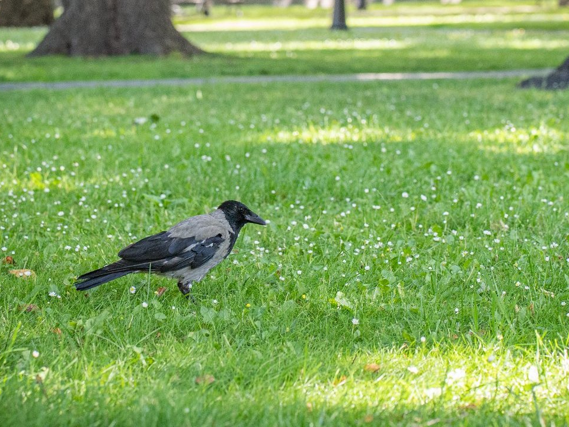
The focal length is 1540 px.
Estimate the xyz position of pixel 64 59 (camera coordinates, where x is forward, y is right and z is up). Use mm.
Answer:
(32792, -4680, 3283)

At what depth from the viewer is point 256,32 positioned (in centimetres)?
5588

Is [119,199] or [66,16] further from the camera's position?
[66,16]

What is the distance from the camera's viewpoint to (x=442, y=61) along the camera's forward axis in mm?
34434

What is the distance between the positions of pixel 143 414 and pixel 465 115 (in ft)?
46.2

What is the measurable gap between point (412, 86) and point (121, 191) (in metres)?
13.9

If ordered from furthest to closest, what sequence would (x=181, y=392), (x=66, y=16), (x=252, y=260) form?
(x=66, y=16) → (x=252, y=260) → (x=181, y=392)

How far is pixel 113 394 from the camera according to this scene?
5921 millimetres

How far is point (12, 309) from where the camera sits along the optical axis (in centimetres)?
777

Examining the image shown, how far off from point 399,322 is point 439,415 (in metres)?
1.91

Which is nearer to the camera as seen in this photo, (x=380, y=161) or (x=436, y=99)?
(x=380, y=161)

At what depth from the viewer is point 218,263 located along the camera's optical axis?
844 centimetres

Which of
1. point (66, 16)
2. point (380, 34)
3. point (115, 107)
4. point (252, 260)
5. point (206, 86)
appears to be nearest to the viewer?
point (252, 260)

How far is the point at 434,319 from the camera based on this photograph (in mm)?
7576

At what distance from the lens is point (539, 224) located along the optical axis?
1087 cm

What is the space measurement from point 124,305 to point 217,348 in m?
1.03

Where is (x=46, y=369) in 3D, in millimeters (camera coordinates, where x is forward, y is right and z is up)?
(6134, -946, -619)

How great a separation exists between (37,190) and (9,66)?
18202 millimetres

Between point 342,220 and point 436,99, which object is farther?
point 436,99

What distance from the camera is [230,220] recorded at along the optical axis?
28.5 ft

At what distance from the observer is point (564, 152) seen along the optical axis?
15242 mm

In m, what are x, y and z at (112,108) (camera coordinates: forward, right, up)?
(20.51, -2.28, 1.40)

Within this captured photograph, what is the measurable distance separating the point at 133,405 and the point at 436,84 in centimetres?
2098
